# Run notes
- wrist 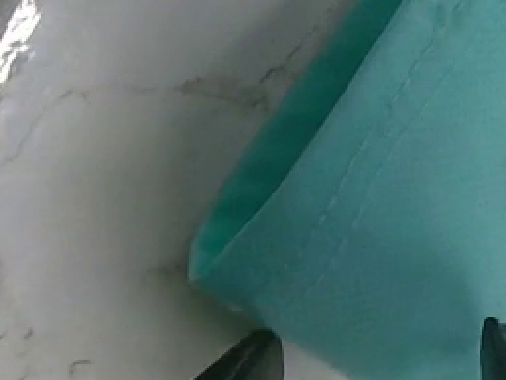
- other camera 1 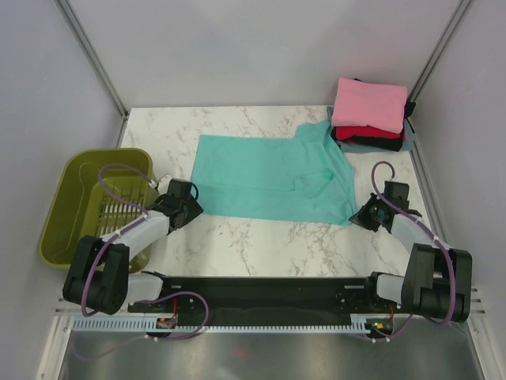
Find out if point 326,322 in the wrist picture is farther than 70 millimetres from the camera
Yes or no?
Yes.

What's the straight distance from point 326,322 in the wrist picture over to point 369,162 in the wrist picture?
32 millimetres.

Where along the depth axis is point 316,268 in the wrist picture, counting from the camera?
146 millimetres.

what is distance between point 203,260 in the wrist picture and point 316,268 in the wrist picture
21 millimetres.

